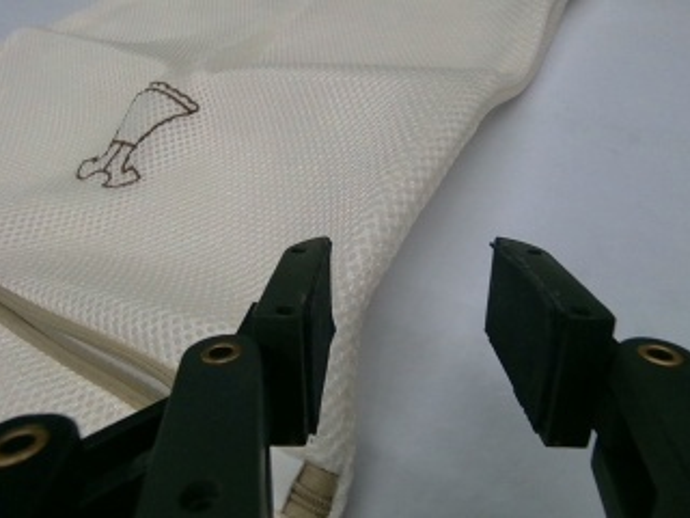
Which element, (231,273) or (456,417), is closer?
(456,417)

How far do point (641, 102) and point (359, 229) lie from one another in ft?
0.599

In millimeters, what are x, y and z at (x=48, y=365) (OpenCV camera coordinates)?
(-108, 39, 177)

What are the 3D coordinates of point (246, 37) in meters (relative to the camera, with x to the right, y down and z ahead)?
(-0.072, -0.163, 0.349)

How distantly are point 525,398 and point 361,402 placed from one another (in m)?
0.084

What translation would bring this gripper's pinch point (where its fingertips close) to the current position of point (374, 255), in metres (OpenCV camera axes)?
(-0.005, -0.008, 0.049)

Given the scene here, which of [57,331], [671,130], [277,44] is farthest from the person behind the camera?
[277,44]

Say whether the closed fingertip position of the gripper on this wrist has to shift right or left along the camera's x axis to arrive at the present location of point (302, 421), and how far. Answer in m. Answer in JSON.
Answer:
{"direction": "left", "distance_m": 0.022}

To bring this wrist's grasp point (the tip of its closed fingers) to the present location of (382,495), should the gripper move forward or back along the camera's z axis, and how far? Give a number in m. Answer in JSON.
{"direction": "forward", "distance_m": 0.031}

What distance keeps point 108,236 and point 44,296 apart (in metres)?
0.047

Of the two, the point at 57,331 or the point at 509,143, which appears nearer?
the point at 57,331

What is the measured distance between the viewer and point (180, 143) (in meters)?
0.271

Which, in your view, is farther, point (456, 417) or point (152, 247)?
point (152, 247)

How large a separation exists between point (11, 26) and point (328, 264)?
1.555ft

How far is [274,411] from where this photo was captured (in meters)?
0.076

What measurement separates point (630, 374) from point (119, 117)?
0.993ft

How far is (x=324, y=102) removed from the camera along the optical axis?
0.257 m

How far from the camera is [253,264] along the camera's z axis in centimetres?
20.8

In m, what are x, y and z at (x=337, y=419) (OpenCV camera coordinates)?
(-0.002, 0.044, 0.127)

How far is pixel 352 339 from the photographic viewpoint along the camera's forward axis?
0.144 m

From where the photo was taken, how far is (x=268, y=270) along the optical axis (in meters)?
0.203

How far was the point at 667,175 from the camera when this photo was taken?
8.06 inches

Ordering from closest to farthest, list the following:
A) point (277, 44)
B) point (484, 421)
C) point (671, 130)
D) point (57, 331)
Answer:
point (484, 421), point (57, 331), point (671, 130), point (277, 44)

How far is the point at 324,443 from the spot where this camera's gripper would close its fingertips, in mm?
49

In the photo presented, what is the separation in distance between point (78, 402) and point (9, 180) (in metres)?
0.174

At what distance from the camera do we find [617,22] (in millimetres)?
289

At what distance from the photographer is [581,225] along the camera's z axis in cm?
19.5
